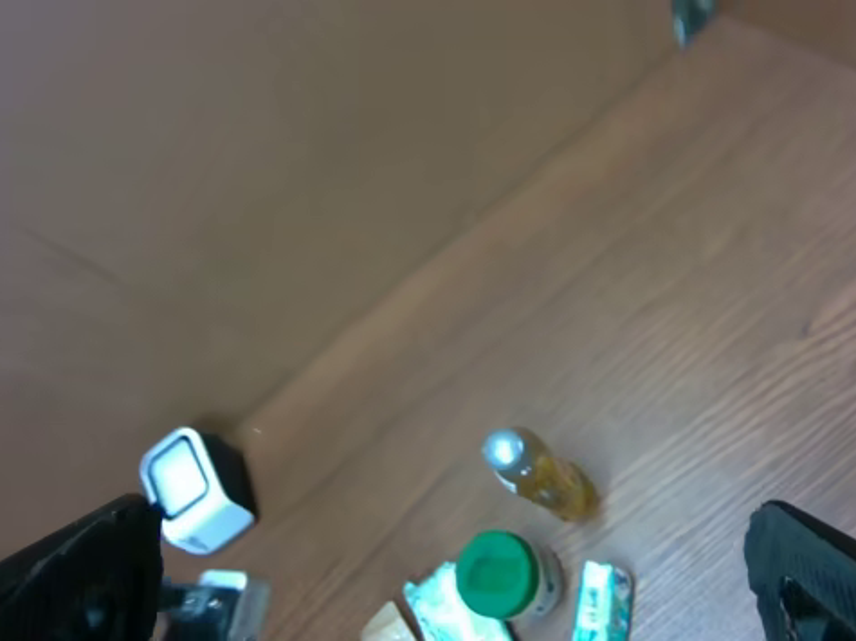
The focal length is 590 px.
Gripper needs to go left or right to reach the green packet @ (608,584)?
right
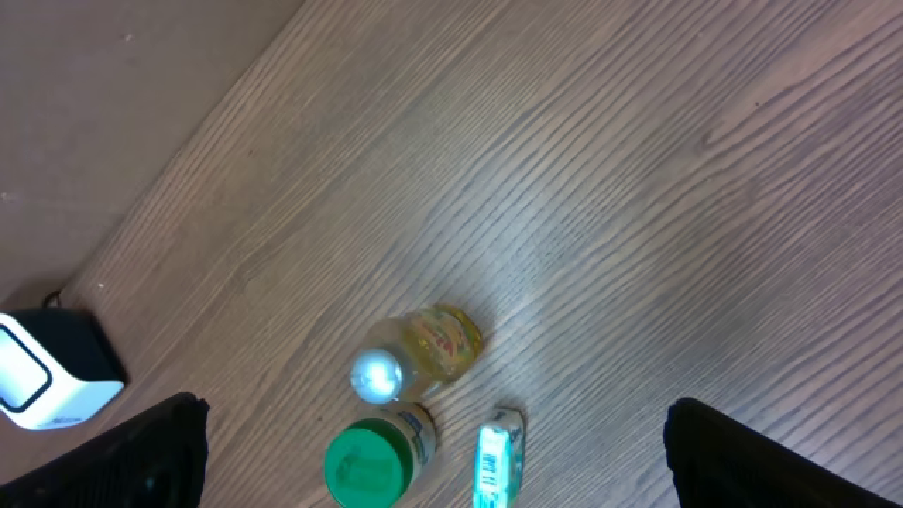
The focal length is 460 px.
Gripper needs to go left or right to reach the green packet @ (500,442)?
right
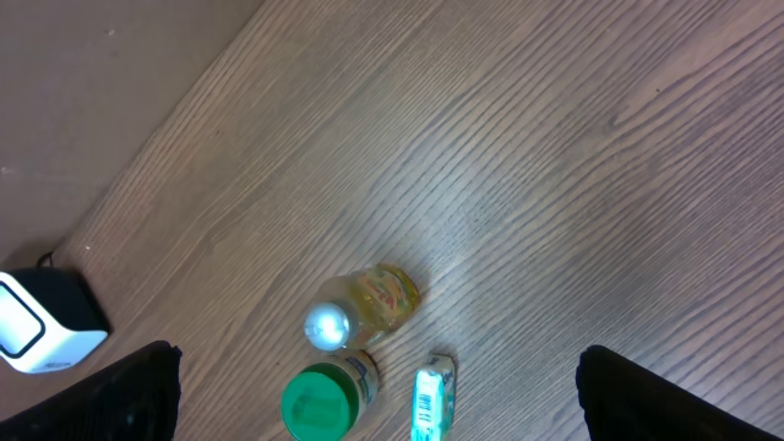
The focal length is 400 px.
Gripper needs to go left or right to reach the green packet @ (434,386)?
right
